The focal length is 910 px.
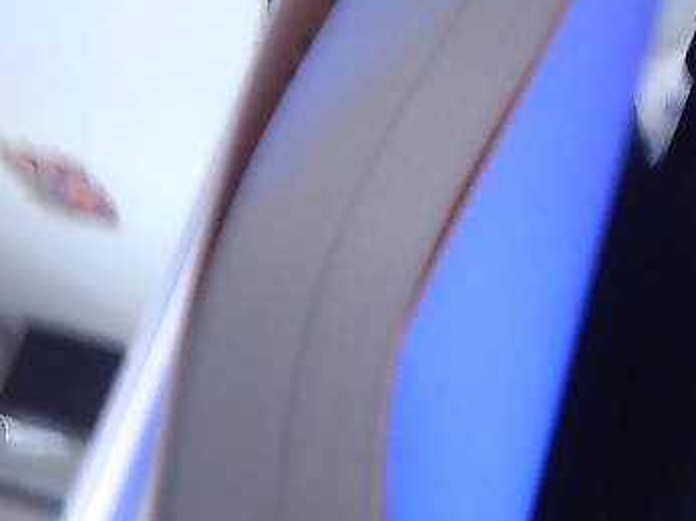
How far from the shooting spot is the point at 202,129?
4.635 ft

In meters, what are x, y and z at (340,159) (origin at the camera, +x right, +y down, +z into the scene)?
(-0.001, -0.009, 0.082)

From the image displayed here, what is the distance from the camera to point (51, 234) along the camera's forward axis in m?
2.342

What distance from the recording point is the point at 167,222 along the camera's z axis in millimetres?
1944

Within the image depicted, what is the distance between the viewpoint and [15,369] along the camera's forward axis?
4267 mm

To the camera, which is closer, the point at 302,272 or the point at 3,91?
the point at 302,272

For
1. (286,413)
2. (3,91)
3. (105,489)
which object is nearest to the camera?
(286,413)

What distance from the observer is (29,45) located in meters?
1.318

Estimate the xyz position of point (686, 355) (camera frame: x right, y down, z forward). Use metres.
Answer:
(0.111, 0.031, 0.296)

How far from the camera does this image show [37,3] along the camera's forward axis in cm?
118.6

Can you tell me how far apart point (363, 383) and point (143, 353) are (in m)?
0.770

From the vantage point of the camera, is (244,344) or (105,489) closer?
(244,344)

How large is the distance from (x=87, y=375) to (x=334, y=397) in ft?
14.114

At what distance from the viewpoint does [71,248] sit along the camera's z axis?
2.425 metres

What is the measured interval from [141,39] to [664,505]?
1028 mm

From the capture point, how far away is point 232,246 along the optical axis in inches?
3.20

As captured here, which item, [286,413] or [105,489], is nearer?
[286,413]

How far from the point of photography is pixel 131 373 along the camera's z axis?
820 millimetres

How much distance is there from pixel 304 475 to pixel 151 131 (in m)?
1.453

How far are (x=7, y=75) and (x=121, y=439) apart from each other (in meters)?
0.853

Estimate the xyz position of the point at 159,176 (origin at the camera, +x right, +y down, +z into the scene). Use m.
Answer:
(-0.340, -0.154, 1.677)

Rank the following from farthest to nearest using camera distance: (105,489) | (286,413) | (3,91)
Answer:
(3,91) > (105,489) > (286,413)
